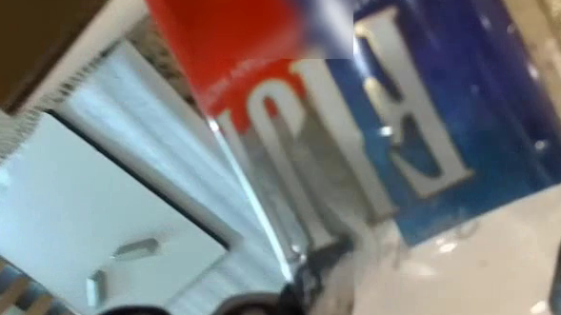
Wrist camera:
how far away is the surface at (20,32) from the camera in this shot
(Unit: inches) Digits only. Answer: 14.0
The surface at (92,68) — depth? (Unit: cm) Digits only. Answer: 56.1
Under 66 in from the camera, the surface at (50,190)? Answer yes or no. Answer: yes
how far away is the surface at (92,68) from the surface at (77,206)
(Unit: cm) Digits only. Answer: 19.4
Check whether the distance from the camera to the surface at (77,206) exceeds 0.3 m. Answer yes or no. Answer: yes
